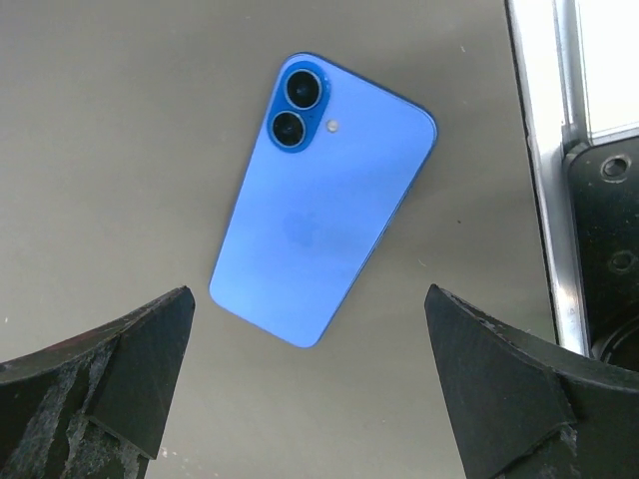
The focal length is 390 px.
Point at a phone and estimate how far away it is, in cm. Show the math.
Pixel: (342, 149)
Edges: (246, 170), (379, 237)
Apparent span = √((379 - 246)² + (237 - 170)²) = 149 px
True span ≈ 7.0 cm
Distance = focal length · true span / apparent span = 390 · 7.0 / 149 = 18.3 cm
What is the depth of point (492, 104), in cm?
15.0
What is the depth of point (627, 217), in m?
0.15
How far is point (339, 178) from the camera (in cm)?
17.4
